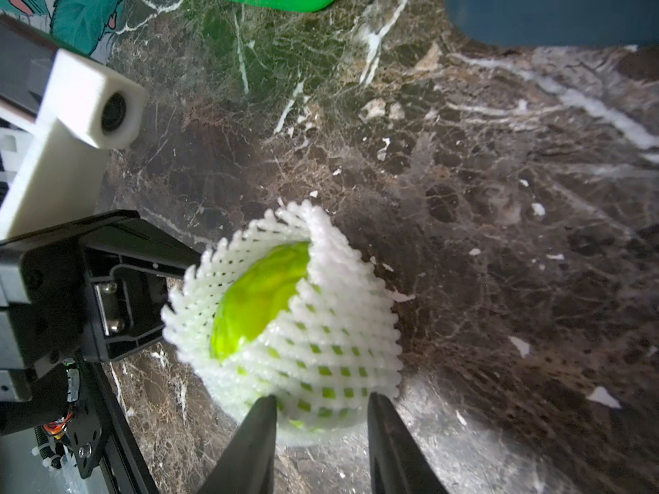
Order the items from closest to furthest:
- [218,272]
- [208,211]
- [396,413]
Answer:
[396,413] → [218,272] → [208,211]

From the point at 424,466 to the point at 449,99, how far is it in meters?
0.15

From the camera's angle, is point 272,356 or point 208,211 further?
point 208,211

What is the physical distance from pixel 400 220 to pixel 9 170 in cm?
18.9

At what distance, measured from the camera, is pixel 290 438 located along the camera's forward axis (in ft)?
0.31

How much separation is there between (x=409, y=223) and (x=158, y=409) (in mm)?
263

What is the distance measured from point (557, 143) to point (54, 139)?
21.4 cm

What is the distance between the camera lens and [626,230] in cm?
10.9

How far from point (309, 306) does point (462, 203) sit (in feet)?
0.31

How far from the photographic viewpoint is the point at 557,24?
123 mm

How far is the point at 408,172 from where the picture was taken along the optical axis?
15.5 centimetres

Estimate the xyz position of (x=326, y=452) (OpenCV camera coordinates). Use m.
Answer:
(-0.002, 0.110, 0.156)

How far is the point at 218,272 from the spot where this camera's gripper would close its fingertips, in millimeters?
60

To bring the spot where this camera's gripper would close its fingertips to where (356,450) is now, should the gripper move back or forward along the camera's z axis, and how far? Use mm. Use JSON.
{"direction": "forward", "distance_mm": 54}

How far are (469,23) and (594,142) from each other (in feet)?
0.26

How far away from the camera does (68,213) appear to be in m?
0.14

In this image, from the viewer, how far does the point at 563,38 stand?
0.12m

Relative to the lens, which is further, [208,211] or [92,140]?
[208,211]

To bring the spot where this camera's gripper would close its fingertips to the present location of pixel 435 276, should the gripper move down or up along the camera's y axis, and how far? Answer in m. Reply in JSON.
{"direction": "up", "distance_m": 0.039}

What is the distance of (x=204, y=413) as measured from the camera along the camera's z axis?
21.0 cm

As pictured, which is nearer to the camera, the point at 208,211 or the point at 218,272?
the point at 218,272

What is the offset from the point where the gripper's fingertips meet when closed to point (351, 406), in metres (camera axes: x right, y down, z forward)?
(0.011, 0.000, 0.003)

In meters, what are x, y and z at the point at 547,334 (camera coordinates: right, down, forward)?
(0.088, 0.033, 0.116)

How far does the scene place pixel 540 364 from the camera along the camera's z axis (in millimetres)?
116

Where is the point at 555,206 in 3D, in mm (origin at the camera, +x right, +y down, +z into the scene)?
(94, -16, 121)

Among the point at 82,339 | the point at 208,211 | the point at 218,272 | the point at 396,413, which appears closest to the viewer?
the point at 396,413

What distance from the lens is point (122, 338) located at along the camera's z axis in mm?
137
